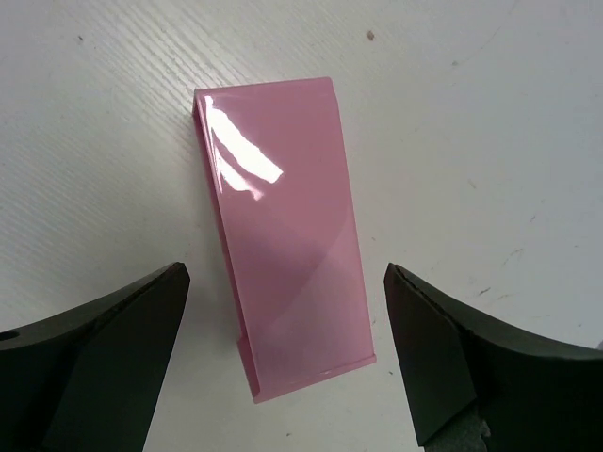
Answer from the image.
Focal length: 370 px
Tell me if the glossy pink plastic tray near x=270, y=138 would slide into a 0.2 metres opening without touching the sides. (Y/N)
Y

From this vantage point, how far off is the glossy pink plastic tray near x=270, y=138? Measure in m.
Around 0.183 metres.

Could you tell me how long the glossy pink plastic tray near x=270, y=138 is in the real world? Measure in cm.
Maybe 16.2 centimetres.

